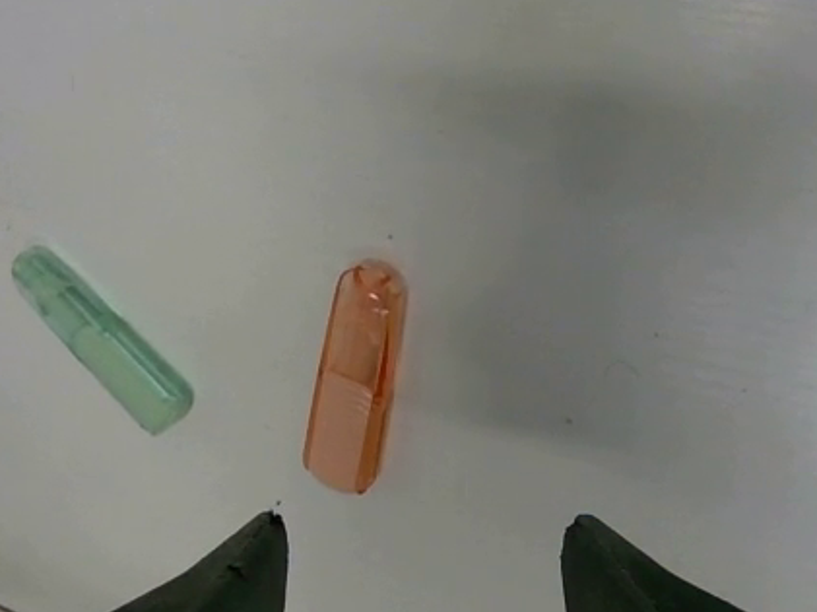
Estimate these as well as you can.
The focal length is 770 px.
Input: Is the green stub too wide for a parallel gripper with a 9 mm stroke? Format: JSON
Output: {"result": true}
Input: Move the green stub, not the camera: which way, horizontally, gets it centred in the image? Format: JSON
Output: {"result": "right"}
